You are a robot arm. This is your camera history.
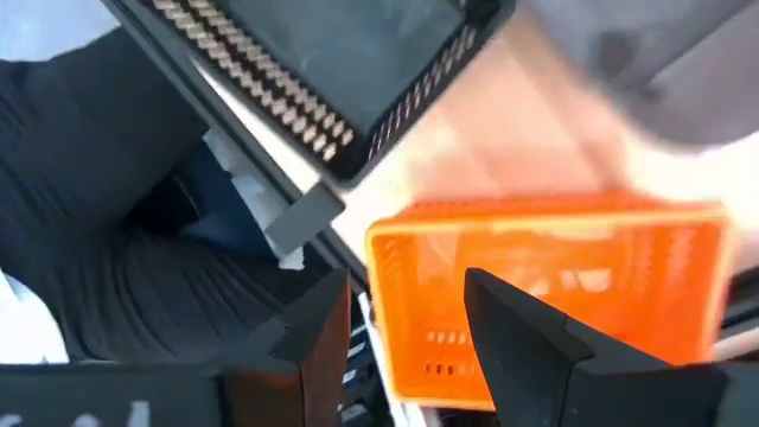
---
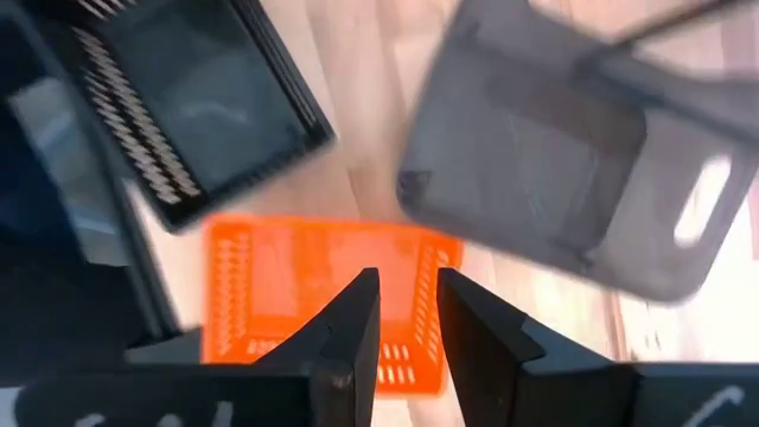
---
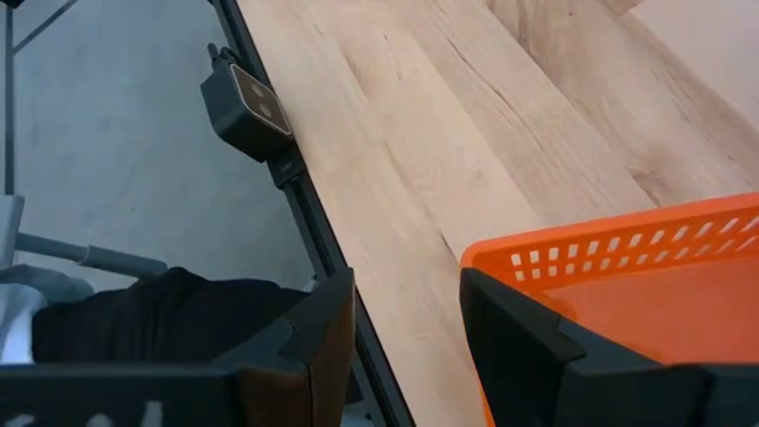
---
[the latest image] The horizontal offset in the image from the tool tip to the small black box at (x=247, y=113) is 85mm left.
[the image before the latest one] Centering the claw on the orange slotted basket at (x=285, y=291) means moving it 80mm left and 97mm down.
